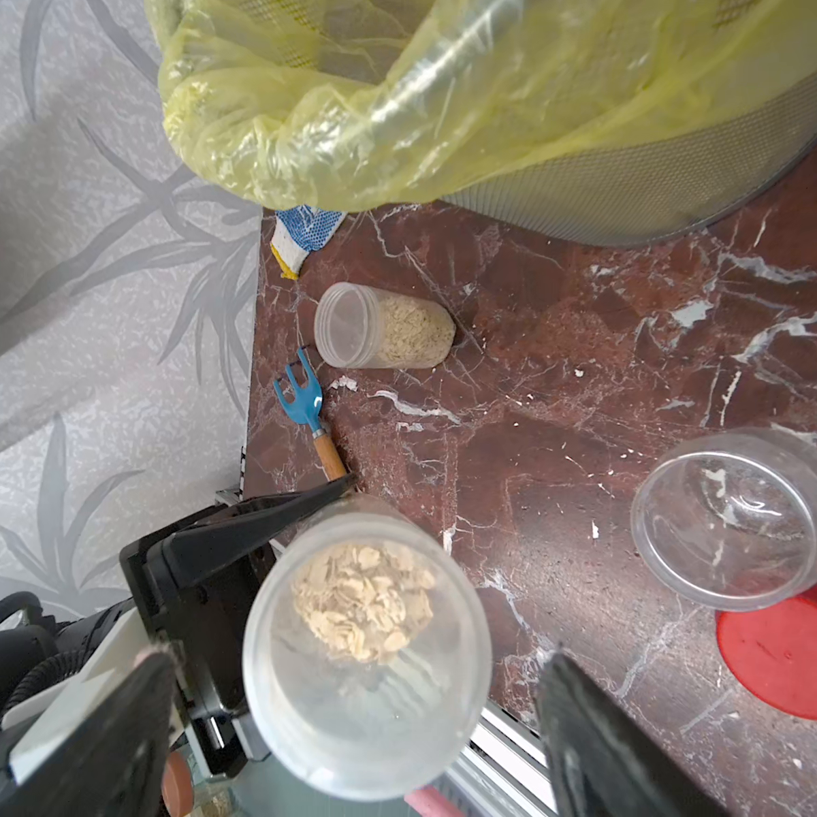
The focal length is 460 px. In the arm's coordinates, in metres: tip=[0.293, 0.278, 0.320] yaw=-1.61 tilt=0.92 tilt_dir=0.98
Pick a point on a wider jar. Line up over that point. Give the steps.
Wider jar: pixel (374, 327)
Spot straight below the gripper: (646, 519)
Offset right in the picture ≈ -0.190 m
Offset up in the picture ≈ 0.103 m
Picture right, in the arm's axes = (cos(yaw), sin(yaw)) = (cos(-1.61), sin(-1.61)) = (-0.039, -0.999)
Picture up, in the arm's axes = (-sin(yaw), cos(yaw)) = (0.999, -0.039)
Move = offset right × picture right + offset up × picture up = -0.190 × (-0.039, -0.999) + 0.103 × (0.999, -0.039) = (0.110, 0.186) m
Goal = tip + move = (0.293, 0.278) + (0.110, 0.186) = (0.403, 0.464) m
Length of the move = √(0.110² + 0.186²) = 0.216 m
Lined up already (within 0.02 m)? 0.216 ≥ 0.02, so no
